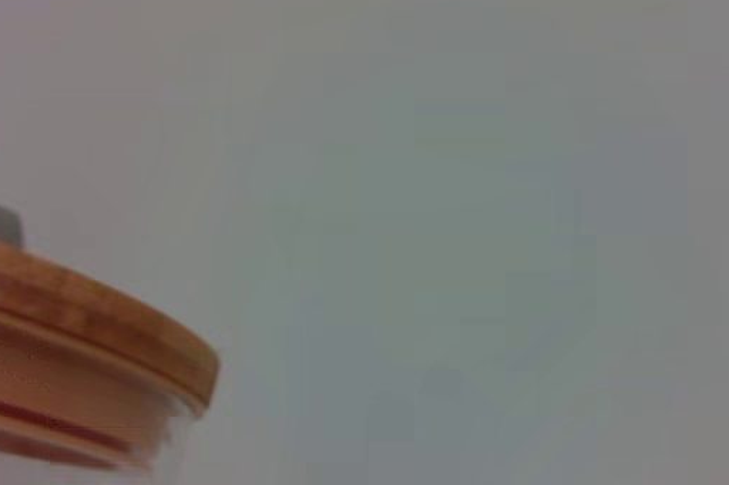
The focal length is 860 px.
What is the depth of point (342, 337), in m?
0.350
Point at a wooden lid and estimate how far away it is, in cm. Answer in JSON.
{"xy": [7, 285], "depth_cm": 17.4}
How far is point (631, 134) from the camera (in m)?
0.360
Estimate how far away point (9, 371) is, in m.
0.181
